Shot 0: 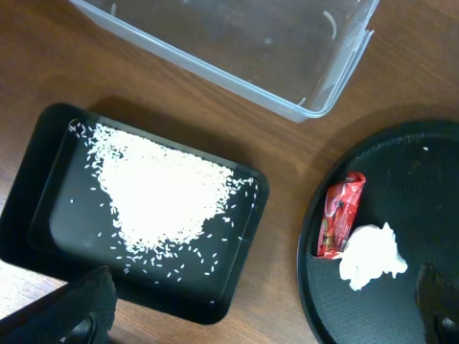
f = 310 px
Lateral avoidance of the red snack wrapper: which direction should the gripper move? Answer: left
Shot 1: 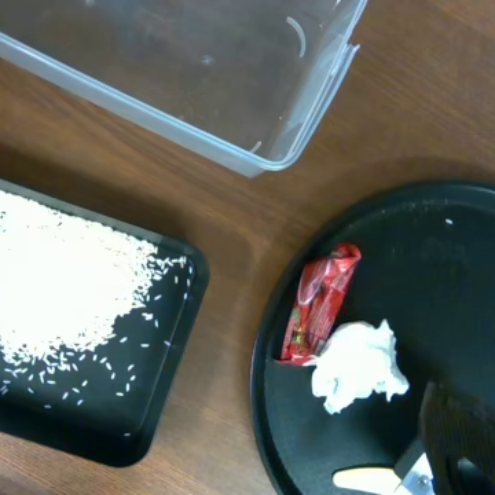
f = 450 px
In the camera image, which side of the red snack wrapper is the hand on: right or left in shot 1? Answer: left
